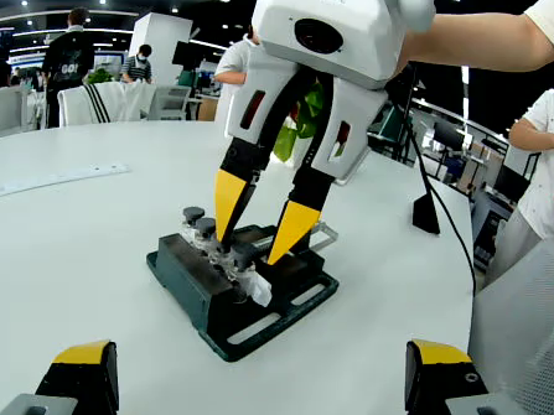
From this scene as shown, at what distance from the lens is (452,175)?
4298 millimetres

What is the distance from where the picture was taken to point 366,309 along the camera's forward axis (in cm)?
25.1

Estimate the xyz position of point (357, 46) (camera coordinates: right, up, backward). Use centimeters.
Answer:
(3.9, 7.7, -10.4)

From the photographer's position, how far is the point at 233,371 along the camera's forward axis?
15.6cm

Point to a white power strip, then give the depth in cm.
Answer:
(56, 180), 33.9 cm

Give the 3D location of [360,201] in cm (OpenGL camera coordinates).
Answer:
(19.2, 1.7, -58.9)

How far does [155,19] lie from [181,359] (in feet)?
17.605

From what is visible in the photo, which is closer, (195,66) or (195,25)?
(195,66)

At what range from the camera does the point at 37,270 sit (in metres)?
0.170

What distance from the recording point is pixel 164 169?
489 mm

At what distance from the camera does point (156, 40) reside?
12.026 feet

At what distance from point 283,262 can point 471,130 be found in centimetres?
625.3

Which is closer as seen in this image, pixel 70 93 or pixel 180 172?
pixel 180 172

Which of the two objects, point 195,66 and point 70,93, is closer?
point 70,93

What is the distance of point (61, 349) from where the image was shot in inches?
4.63

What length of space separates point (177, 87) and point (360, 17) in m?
2.988

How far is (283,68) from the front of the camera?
0.493ft

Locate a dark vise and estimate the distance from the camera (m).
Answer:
(237, 299), 0.182 m

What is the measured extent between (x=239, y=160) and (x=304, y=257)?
0.458 ft
